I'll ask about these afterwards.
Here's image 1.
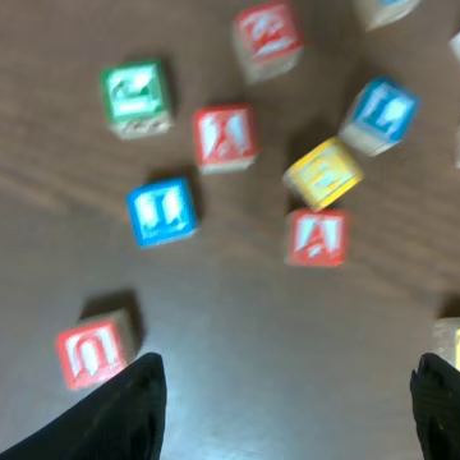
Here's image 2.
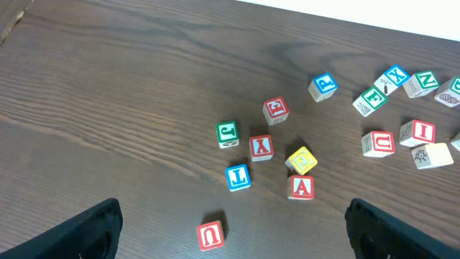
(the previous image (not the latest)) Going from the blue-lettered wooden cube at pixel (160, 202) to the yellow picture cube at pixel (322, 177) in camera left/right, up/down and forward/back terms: 0.089 m right, 0.015 m up and 0.013 m forward.
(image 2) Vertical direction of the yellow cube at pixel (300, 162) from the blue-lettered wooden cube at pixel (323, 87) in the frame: down
